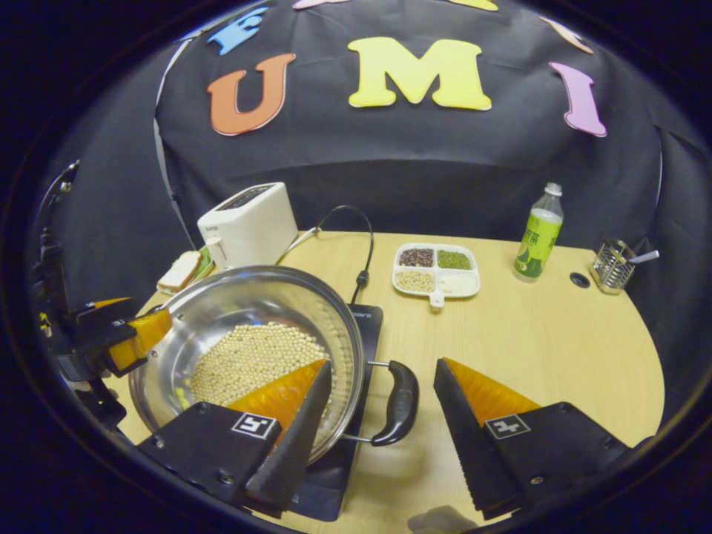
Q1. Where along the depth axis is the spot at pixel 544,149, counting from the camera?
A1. About 0.400 m

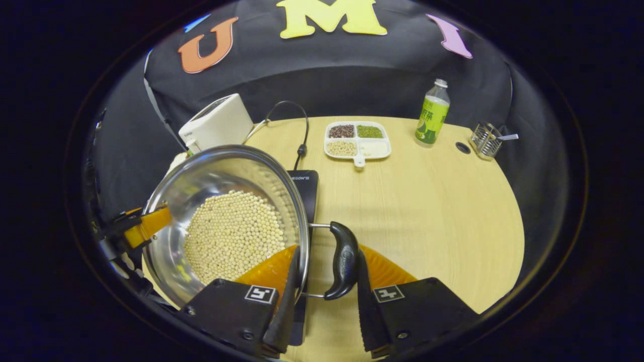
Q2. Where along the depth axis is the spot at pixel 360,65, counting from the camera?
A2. About 0.381 m

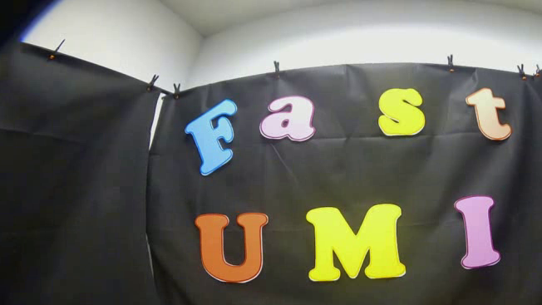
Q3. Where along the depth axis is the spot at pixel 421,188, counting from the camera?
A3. About 0.792 m

